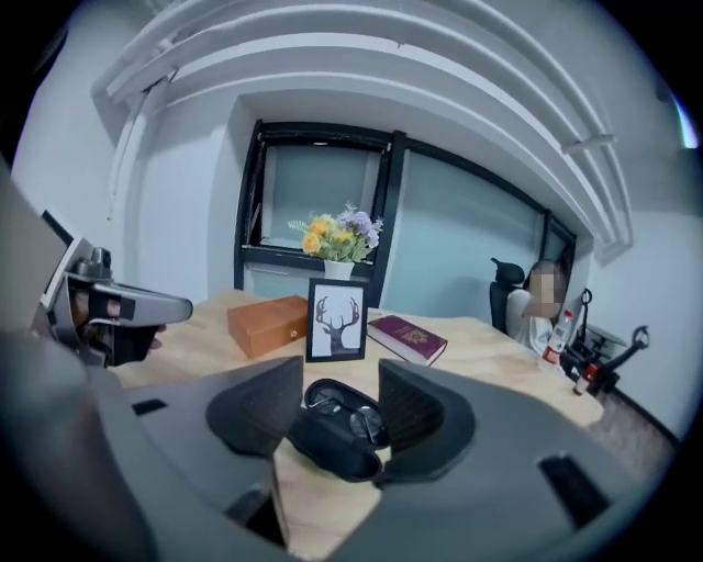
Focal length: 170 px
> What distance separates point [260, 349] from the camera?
The range from the camera to point [260, 349] is 35.6 centimetres.
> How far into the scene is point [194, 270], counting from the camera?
Point [194, 270] is at a depth of 70.3 centimetres.
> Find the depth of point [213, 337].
Seen from the camera, point [213, 337] lies at a depth of 37.5 centimetres.
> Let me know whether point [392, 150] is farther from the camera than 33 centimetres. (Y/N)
Y
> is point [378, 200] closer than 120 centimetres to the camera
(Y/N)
Y
